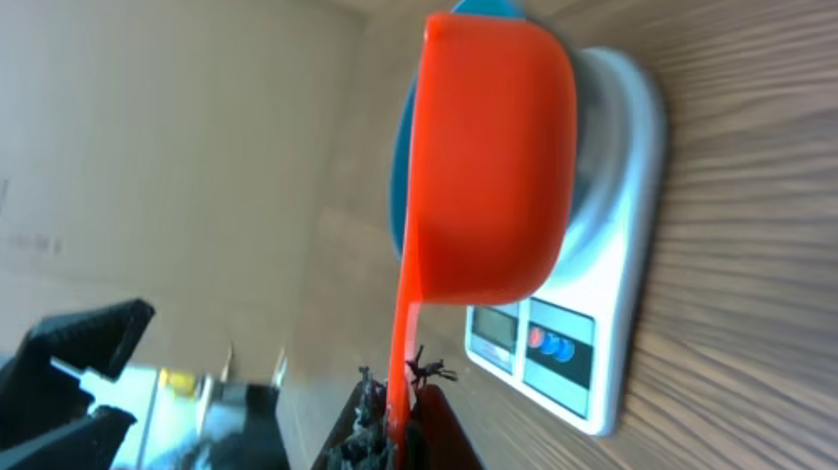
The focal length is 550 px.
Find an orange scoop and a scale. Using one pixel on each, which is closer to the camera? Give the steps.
Orange scoop: pixel (494, 89), depth ≈ 9.4 cm
Scale: pixel (549, 341), depth ≈ 32.4 cm
Comparison: 9.4 < 32.4
Answer: orange scoop
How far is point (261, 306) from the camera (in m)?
1.096
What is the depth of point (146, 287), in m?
1.002
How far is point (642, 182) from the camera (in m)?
0.283
